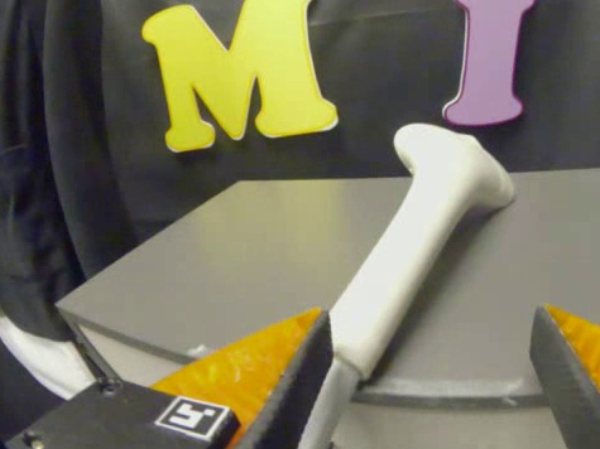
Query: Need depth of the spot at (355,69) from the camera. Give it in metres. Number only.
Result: 0.702
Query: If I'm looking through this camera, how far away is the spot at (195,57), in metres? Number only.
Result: 0.783
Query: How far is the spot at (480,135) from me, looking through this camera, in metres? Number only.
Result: 0.706
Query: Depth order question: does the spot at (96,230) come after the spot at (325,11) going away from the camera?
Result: Yes
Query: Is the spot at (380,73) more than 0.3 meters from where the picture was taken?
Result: Yes
